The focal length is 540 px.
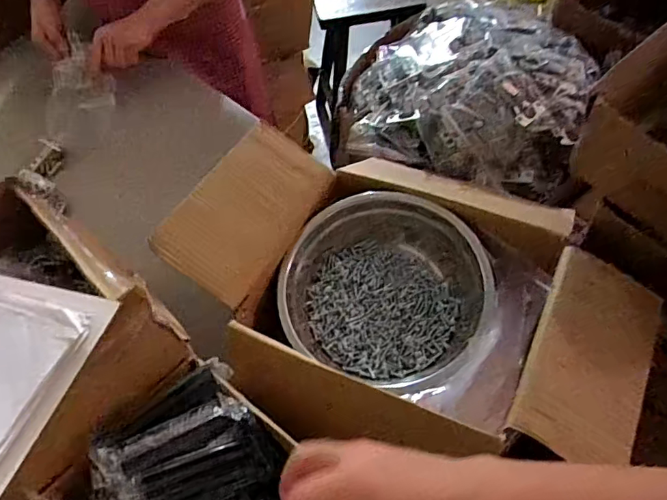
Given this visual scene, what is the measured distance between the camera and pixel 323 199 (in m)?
0.71

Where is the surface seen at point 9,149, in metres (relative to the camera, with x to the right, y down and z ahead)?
(-0.585, -0.182, 0.976)

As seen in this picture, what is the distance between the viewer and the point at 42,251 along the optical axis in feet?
1.93

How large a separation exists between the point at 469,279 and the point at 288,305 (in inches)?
8.83

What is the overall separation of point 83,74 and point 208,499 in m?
0.85

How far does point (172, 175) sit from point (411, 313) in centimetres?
54.1

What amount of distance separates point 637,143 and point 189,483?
0.70 metres

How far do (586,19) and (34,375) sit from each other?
1.10 meters

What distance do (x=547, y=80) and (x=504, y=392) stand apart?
21.24 inches

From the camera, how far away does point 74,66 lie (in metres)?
1.03

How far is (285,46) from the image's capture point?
5.963ft

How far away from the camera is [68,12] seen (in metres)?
1.04

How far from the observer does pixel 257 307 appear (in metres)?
0.64

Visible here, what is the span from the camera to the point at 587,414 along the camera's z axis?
50.9 centimetres

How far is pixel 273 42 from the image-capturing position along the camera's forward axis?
1.80 m

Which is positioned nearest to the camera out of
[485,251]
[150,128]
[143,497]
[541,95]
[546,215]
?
[143,497]

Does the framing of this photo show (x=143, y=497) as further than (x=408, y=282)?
No

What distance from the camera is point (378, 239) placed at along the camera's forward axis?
731 millimetres

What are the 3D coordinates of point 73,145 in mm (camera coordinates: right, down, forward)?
(-477, -193, 991)

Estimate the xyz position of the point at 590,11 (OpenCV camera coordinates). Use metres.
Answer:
(0.495, -0.459, 1.038)

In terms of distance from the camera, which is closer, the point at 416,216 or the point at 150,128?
the point at 416,216

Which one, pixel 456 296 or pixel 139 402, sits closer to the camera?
pixel 139 402

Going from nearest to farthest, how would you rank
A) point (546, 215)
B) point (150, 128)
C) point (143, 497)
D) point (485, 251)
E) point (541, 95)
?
point (143, 497) < point (485, 251) < point (546, 215) < point (541, 95) < point (150, 128)
